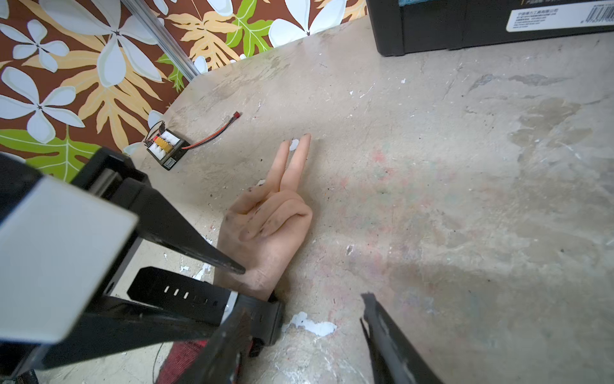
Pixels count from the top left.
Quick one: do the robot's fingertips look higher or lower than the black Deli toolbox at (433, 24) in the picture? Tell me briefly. In the picture, the robot's fingertips appear lower than the black Deli toolbox at (433, 24).
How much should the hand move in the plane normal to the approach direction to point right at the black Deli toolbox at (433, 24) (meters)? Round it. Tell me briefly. Move 0.16 m to the right and 0.14 m up.
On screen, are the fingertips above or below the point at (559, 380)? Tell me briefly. The fingertips appear above the point at (559, 380) in the image.
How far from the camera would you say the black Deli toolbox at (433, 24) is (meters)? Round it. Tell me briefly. 0.27 m or so.
